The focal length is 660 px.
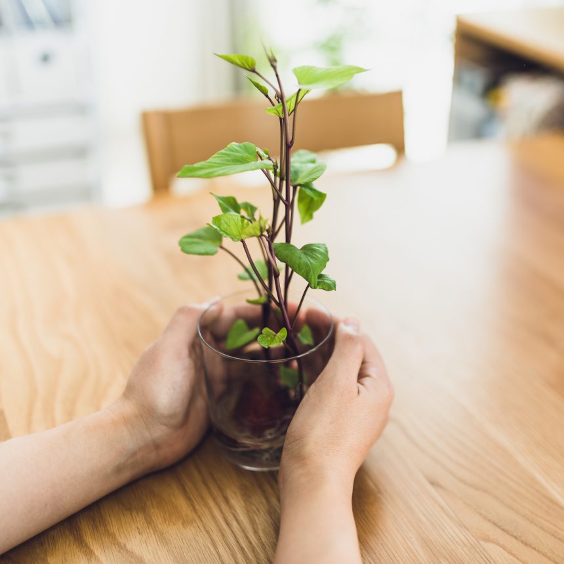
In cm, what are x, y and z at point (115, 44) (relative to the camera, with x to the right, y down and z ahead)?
(-73, -104, 287)

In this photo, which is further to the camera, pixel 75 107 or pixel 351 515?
pixel 75 107

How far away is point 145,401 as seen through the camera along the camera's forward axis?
0.65 meters

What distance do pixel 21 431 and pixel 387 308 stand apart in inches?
19.2

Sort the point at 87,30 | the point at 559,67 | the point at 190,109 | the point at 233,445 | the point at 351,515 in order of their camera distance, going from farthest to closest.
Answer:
the point at 87,30 → the point at 559,67 → the point at 190,109 → the point at 233,445 → the point at 351,515

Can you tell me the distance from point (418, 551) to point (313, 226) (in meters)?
0.65

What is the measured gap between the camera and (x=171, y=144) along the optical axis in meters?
1.29

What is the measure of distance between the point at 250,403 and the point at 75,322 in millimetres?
355

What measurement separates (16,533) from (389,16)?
286cm

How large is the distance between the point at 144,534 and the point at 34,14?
7.92ft

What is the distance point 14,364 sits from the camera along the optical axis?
2.66 feet

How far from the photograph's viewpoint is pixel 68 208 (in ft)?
9.58

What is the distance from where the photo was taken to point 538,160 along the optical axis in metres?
1.32

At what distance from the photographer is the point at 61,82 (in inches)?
101

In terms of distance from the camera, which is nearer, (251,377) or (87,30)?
(251,377)

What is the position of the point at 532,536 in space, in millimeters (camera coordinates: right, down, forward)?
(222, 225, 580)

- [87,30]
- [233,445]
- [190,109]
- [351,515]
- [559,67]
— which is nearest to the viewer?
[351,515]

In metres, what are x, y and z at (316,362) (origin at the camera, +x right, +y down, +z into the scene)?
(0.03, 0.08, 0.63)

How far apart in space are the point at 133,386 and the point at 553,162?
1009 mm

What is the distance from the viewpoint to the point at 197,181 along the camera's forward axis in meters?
3.13

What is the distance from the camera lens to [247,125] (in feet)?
4.30

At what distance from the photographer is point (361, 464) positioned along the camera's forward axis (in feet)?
2.16

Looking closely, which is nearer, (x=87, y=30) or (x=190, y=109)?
(x=190, y=109)
